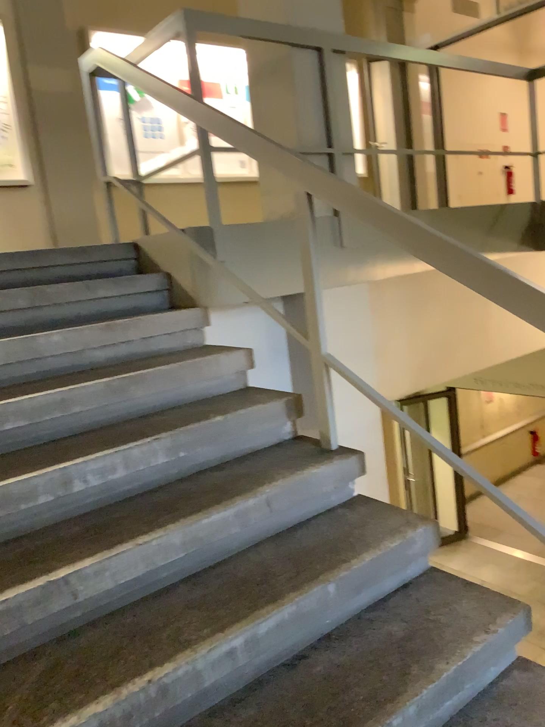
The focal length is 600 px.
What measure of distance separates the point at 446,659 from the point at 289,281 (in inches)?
74.2

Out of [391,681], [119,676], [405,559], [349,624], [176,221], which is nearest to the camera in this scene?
[119,676]

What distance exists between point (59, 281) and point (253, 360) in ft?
3.67

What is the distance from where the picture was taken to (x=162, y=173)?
3.17 m

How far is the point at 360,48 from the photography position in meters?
3.13

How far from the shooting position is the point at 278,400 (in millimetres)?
2191

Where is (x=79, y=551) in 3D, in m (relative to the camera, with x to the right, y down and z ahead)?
(-0.48, 0.48, 1.50)

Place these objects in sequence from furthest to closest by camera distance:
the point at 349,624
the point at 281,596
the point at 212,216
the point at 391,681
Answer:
the point at 212,216 > the point at 349,624 > the point at 281,596 > the point at 391,681

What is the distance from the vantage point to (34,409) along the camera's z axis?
192 cm

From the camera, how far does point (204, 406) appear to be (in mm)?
2205

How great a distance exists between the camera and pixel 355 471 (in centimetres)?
203

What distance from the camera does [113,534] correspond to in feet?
5.16

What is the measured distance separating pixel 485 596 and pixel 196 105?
2.01 metres

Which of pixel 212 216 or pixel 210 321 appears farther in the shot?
pixel 210 321

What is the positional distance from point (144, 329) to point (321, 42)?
174cm

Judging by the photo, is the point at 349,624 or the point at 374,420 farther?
the point at 374,420

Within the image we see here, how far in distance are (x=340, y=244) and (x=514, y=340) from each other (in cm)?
200

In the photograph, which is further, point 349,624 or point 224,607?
point 349,624

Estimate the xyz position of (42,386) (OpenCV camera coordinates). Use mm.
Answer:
(-797, 107, 2105)

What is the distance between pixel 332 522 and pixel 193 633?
62 centimetres

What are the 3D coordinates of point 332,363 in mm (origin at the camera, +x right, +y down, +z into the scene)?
(181, 24, 1797)

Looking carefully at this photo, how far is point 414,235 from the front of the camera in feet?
5.22

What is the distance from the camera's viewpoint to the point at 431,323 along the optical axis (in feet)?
13.9
